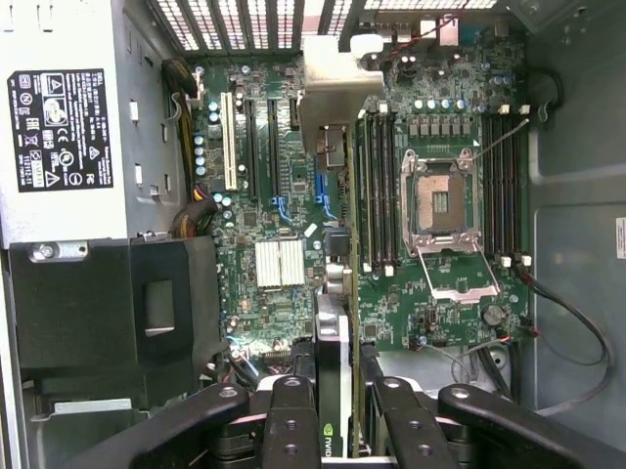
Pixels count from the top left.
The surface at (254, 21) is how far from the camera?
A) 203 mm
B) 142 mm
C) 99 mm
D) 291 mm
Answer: D)
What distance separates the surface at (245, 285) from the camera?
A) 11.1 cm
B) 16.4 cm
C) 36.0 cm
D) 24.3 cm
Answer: C)
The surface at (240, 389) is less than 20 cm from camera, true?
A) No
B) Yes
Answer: B)
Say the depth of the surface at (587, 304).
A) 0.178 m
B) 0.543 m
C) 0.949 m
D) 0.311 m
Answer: D)
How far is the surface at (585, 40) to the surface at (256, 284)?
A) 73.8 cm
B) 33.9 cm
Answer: B)
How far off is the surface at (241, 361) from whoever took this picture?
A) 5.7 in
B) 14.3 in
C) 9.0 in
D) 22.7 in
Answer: B)
